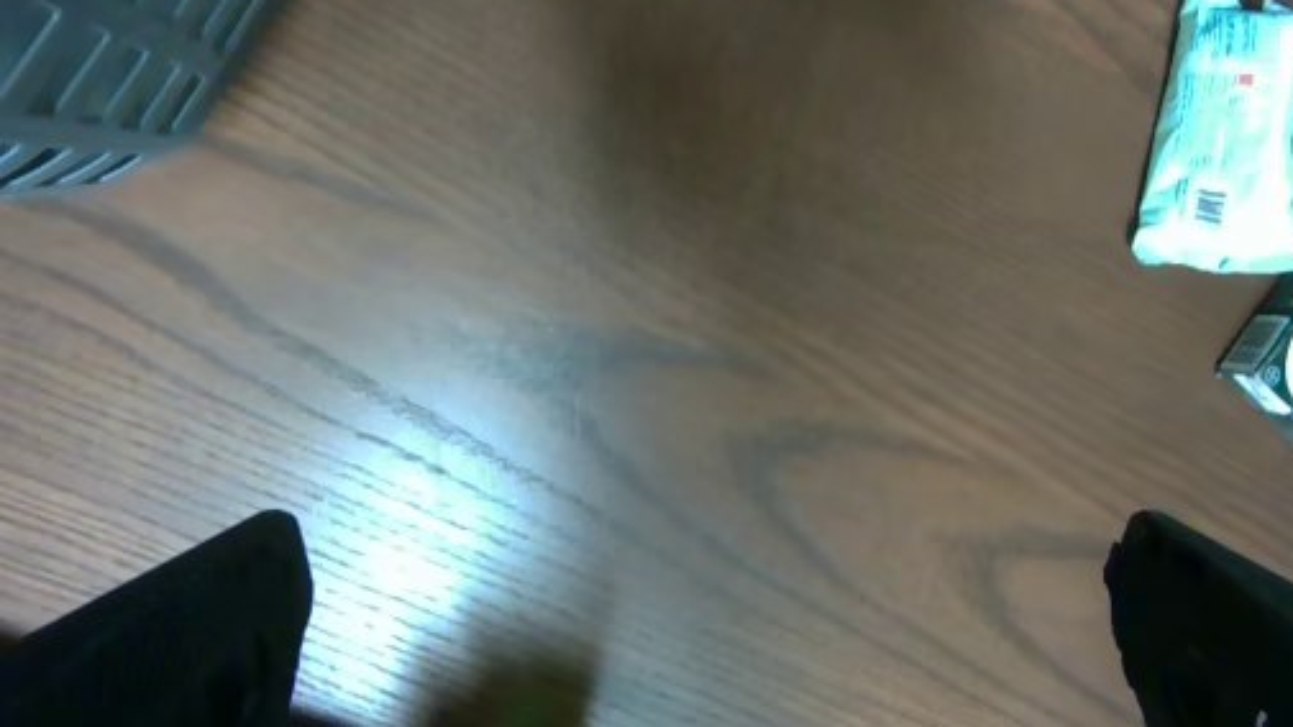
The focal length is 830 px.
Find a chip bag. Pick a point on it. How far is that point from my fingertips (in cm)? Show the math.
Where the fingertips would meet: at (694, 562), depth: about 9.5 cm
Chip bag: at (1263, 60), depth: about 33.8 cm
Ahead = object depth - fingertip depth = 33.8 - 9.5 = 24.3 cm
Right of the fingertips: about 23.1 cm
Down from the fingertips: about -11.9 cm
Distance = sqrt(ahead^2 + right^2 + down^2) = sqrt(24.3^2 + 23.1^2 + (-11.9)^2) = 35.6 cm
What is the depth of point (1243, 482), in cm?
37.6
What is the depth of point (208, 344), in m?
0.311
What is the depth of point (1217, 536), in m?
0.375
